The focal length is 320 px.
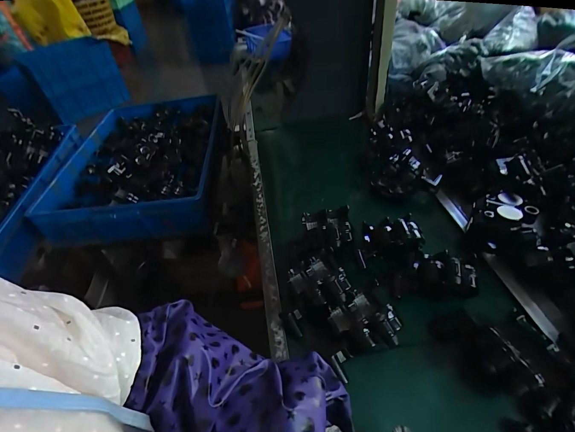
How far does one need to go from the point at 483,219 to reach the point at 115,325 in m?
0.421

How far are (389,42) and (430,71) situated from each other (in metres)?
0.245

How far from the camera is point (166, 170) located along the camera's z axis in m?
0.840

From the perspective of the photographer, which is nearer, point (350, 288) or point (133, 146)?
point (350, 288)

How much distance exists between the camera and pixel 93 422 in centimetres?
19.2

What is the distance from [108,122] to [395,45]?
94.3 centimetres

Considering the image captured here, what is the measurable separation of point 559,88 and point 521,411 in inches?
19.88

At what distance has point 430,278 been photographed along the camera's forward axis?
36.0 centimetres

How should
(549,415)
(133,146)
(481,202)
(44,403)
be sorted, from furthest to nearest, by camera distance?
(133,146), (481,202), (549,415), (44,403)

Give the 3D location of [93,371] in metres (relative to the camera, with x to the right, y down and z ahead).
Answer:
(-0.126, 0.101, 0.206)

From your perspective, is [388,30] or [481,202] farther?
[388,30]

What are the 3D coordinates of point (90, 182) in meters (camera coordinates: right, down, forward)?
(-0.562, -0.097, 0.901)

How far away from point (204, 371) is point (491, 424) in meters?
0.262

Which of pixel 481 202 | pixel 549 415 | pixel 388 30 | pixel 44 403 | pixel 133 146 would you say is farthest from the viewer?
pixel 133 146

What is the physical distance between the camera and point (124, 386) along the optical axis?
0.239 meters

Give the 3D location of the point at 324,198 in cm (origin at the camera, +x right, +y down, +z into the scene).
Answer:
(6.2, -3.0, 53.1)

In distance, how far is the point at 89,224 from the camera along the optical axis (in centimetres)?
75.8

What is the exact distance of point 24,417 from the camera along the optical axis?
164 mm

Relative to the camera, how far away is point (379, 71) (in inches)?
23.54

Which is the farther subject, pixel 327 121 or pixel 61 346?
pixel 327 121

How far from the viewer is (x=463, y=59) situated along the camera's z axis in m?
0.712

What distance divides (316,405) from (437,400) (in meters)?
0.154

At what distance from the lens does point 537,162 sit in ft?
1.527
